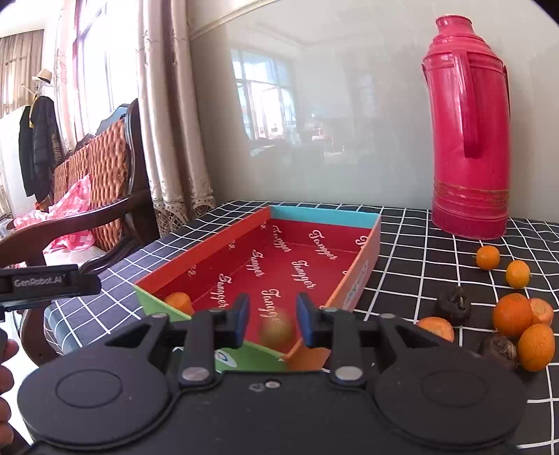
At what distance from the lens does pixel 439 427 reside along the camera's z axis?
0.107 feet

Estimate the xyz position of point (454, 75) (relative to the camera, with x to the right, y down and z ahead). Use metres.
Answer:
(0.243, -0.216, 0.233)

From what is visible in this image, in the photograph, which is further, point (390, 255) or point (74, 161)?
point (74, 161)

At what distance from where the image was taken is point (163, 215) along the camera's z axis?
67.0 cm

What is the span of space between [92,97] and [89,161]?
2.317 feet

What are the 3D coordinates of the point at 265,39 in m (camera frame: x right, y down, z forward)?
(-0.019, -0.485, 0.503)

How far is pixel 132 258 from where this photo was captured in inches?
16.38

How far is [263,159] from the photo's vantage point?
0.637 meters

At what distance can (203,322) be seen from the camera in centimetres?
8.3

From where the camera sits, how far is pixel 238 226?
330 mm

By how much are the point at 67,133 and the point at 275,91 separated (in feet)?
5.534

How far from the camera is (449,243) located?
31.3 cm

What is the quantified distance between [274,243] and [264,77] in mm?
429

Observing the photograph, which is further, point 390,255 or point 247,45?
point 247,45

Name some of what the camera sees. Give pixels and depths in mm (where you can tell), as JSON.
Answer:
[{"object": "round tan fruit", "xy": [277, 331]}, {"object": "box", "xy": [279, 265], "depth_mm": 329}]

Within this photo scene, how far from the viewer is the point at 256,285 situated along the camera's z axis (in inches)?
11.57

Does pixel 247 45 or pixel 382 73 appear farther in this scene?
pixel 247 45

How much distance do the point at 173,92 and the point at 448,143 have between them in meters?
0.641
